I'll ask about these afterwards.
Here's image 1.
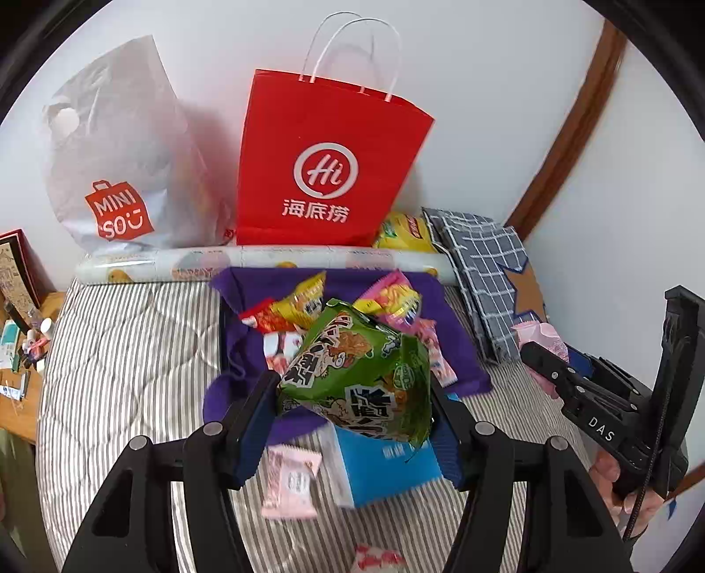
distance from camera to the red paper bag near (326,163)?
31.5 cm.
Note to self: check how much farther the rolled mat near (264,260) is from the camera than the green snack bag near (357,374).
24.8 cm.
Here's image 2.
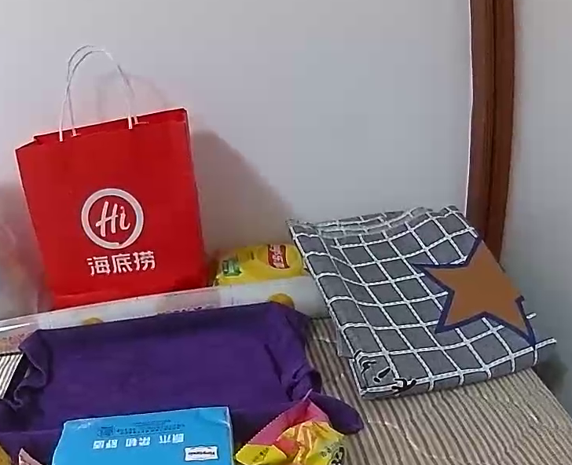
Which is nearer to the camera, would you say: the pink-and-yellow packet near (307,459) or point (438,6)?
The pink-and-yellow packet near (307,459).
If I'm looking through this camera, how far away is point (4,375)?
54.2 cm.
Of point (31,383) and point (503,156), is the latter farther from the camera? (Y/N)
Y.
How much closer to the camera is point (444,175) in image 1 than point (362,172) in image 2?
27.5 cm.
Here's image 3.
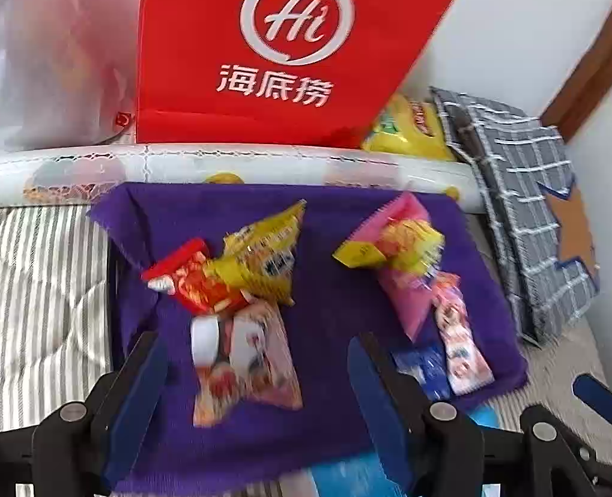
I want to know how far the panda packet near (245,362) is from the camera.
18.3 cm.
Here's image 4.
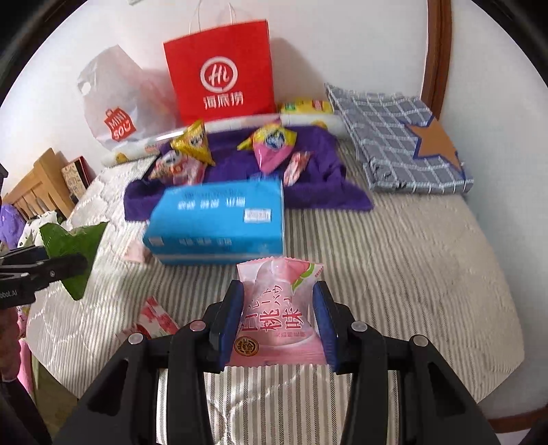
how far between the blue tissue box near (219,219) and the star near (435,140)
46.0 cm.
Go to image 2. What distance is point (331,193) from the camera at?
78.0 cm.
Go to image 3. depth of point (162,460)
17.2 cm.
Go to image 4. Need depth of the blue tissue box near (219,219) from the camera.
20.4 cm.
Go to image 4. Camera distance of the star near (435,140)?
33.3 cm.
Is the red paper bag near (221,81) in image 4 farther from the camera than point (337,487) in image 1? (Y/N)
Y.
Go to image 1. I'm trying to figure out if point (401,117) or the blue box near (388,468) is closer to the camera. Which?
The blue box near (388,468).
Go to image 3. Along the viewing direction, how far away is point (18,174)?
20.7 cm.
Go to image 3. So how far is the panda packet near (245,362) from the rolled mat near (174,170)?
15.5 cm.
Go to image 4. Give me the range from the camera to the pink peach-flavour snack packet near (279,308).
10.0 cm.
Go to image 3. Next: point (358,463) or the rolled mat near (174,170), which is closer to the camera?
Point (358,463).
